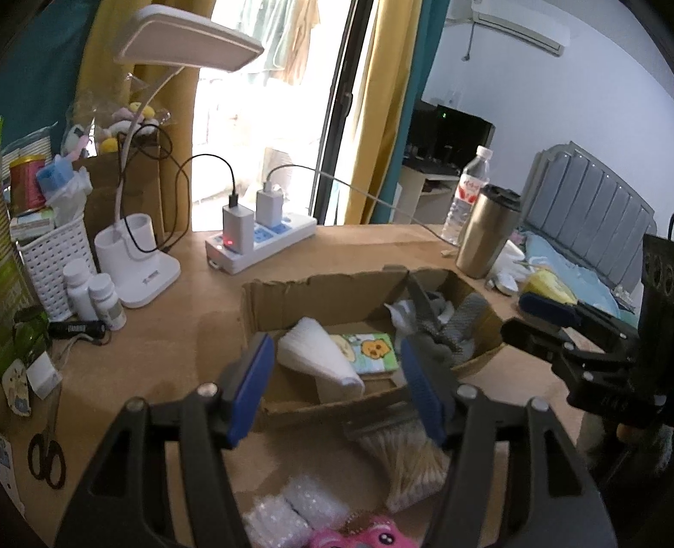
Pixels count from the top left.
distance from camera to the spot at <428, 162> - 145.1 centimeters
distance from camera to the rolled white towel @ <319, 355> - 19.9 centimeters
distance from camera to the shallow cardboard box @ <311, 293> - 26.0 centimeters
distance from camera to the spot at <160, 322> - 24.6 centimeters
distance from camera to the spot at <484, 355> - 20.7 centimeters
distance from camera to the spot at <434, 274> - 31.4 centimeters
